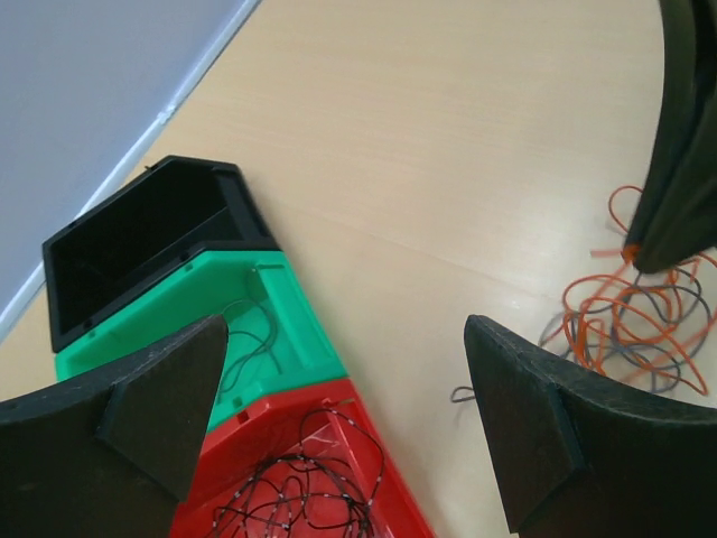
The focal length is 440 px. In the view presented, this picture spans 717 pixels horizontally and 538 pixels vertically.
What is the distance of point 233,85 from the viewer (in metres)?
0.53

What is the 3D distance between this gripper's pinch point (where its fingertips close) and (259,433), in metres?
0.15

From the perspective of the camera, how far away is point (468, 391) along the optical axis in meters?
0.29

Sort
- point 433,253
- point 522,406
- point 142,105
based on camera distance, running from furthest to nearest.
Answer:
point 142,105
point 433,253
point 522,406

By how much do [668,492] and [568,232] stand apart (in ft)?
0.96

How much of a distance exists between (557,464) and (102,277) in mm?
443

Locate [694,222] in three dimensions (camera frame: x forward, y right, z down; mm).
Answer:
(154, 118, -19)

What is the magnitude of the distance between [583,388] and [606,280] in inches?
9.81

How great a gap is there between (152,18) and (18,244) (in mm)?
304

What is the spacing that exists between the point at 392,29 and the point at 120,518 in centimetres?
51.0

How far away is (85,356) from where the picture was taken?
32.0 centimetres

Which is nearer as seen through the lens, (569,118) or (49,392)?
(49,392)

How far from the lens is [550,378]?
0.292 feet

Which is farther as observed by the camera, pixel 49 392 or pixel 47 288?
pixel 47 288

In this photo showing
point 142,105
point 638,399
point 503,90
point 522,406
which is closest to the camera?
point 638,399

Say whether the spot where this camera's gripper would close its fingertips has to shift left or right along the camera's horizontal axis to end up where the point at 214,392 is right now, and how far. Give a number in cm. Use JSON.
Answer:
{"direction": "left", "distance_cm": 4.1}

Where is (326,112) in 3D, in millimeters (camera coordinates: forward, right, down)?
(455, -37, -169)

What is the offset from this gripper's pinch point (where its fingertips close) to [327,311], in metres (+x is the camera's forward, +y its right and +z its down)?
(0.206, -0.022, 0.013)

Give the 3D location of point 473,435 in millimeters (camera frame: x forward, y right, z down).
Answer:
(284, 72, 104)

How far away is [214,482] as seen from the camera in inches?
11.32

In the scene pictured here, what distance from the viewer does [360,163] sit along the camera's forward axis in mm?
411

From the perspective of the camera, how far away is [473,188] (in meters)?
0.36

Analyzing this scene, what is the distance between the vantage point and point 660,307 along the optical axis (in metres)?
0.28

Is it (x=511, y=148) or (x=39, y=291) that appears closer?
(x=511, y=148)

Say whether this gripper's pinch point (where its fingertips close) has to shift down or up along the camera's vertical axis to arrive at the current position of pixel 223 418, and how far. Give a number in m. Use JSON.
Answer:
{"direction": "down", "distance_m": 0.067}

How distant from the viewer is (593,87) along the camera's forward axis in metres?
0.36

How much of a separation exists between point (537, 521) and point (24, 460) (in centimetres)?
9.5
